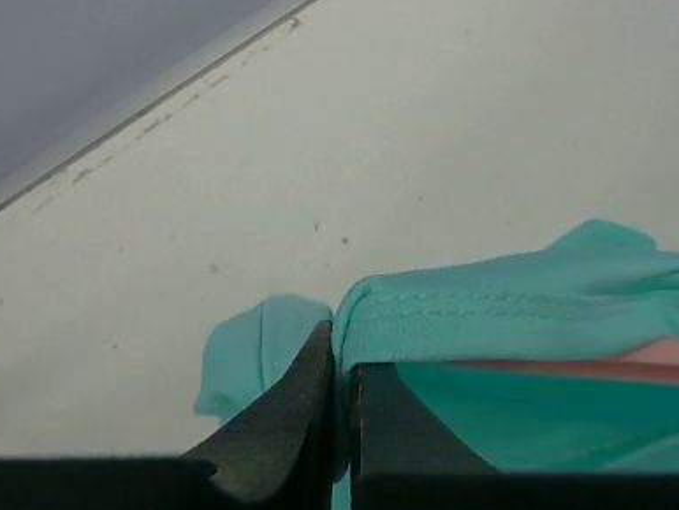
Q1. Tell me the distance from the viewpoint to pixel (x=313, y=421). (in mm) A rough figure will do. Number only.
A1. 94

Q2. the depth at pixel (x=69, y=58) in mm? A rough figure will do. Number only.
A2. 575

Q3. how about pixel (x=331, y=231), is it farther than 400 mm from the camera
True or false?
A3. True.

Q4. Would pixel (x=252, y=361) be more than 300 mm from the camera in this shot? True or false?
A4. True.

Q5. Length of the straight line joining pixel (x=315, y=99) and pixel (x=252, y=361) in mm? A rough figure will do. Number only.
A5. 236

Q6. how far away is pixel (x=44, y=36) from pixel (x=29, y=240)
(in mm) A rough figure will do. Number only.
A6. 171

Q7. What depth would a depth sensor at the camera report for pixel (x=29, y=240) in mm? A rough figure will do. Number only.
A7. 599

Q8. Give me the direct distance from pixel (x=331, y=231) to pixel (x=313, y=421). (in mm) A rough figure will do. Number only.
A8. 474

